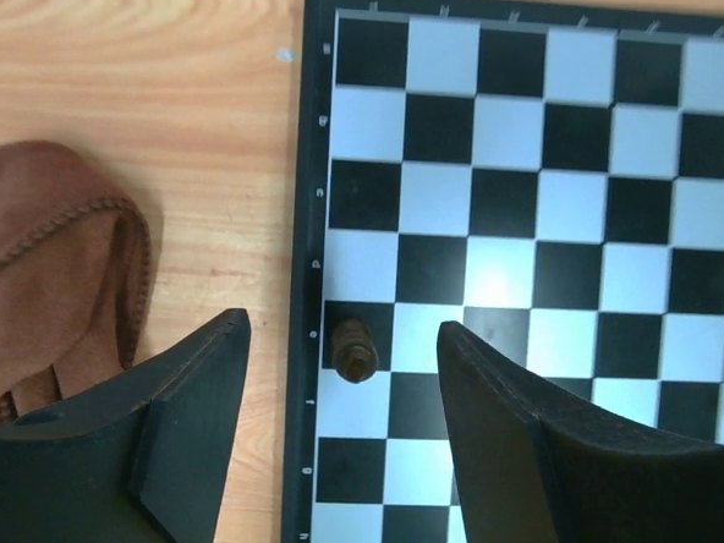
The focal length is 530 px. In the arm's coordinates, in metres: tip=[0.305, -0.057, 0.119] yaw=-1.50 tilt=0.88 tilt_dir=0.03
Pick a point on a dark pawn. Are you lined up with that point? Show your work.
Dark pawn: at (355, 356)
Going straight down, the gripper lands at: (333, 306)
Error right in the picture ≈ 0.006 m
Error up in the picture ≈ -0.013 m
Picture right, in the arm's axes = (cos(yaw), sin(yaw)) = (cos(-1.50), sin(-1.50)) = (0.071, -0.997)
Picture up, in the arm's axes = (-sin(yaw), cos(yaw)) = (0.997, 0.071)
Move = error right × picture right + error up × picture up = 0.006 × (0.071, -0.997) + (-0.013) × (0.997, 0.071) = (-0.013, -0.007) m
Target = tip + move = (0.305, -0.057) + (-0.013, -0.007) = (0.292, -0.064) m
Distance to move = √((-0.013)² + (-0.007)²) = 0.015 m
Lined up (within 0.02 m)? 0.015 < 0.02, so yes
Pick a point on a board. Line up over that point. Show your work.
Board: at (538, 181)
Going straight down, the gripper lands at: (333, 306)
Error right in the picture ≈ 0.091 m
Error up in the picture ≈ 0.059 m
Picture right, in the arm's axes = (cos(yaw), sin(yaw)) = (cos(-1.50), sin(-1.50)) = (0.071, -0.997)
Picture up, in the arm's axes = (-sin(yaw), cos(yaw)) = (0.997, 0.071)
Move = error right × picture right + error up × picture up = 0.091 × (0.071, -0.997) + 0.059 × (0.997, 0.071) = (0.065, -0.087) m
Target = tip + move = (0.305, -0.057) + (0.065, -0.087) = (0.370, -0.144) m
Distance to move = √(0.065² + (-0.087)²) = 0.109 m
Lined up before the move (within 0.02 m)? 0.109 ≥ 0.02, so no
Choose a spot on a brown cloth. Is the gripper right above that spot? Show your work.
Brown cloth: at (5, 324)
Going straight down, the gripper lands at: (333, 306)
Error right in the picture ≈ -0.128 m
Error up in the picture ≈ -0.007 m
Picture right, in the arm's axes = (cos(yaw), sin(yaw)) = (cos(-1.50), sin(-1.50)) = (0.071, -0.997)
Picture up, in the arm's axes = (-sin(yaw), cos(yaw)) = (0.997, 0.071)
Move = error right × picture right + error up × picture up = -0.128 × (0.071, -0.997) + (-0.007) × (0.997, 0.071) = (-0.016, 0.127) m
Target = tip + move = (0.305, -0.057) + (-0.016, 0.127) = (0.289, 0.070) m
Distance to move = √((-0.016)² + 0.127²) = 0.128 m
Lined up (within 0.02 m)? 0.128 ≥ 0.02, so no
